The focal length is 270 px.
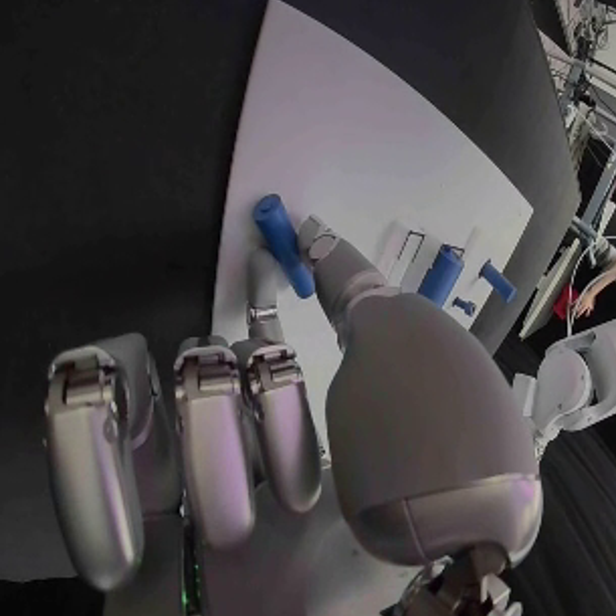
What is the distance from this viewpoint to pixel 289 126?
0.359 ft

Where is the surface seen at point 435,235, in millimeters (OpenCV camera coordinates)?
(102, -47, 200)

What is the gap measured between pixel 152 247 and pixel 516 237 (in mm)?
400

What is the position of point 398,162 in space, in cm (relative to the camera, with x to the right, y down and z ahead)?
(5.3, -7.0, 14.7)

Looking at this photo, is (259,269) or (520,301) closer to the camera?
(259,269)

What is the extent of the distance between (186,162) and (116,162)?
0.03 m

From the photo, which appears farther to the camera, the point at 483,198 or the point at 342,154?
the point at 483,198

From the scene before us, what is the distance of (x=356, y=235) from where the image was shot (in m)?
0.16

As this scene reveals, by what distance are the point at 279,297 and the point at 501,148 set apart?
8.76 inches

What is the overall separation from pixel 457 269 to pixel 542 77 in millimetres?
193

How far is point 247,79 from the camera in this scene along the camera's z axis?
0.09 metres

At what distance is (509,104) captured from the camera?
0.17 m

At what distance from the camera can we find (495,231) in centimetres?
25.1

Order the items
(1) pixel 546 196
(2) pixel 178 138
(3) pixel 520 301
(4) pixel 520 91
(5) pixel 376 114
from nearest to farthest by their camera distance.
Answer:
(2) pixel 178 138 → (5) pixel 376 114 → (4) pixel 520 91 → (1) pixel 546 196 → (3) pixel 520 301

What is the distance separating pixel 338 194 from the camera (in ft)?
0.46

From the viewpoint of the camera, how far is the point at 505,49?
133 mm

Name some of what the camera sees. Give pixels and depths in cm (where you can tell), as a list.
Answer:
- small blue peg (277, 241): 12.5 cm
- black worktop (79, 128)
- white task board (362, 148): 13.2 cm

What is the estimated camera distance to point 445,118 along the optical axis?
145 mm
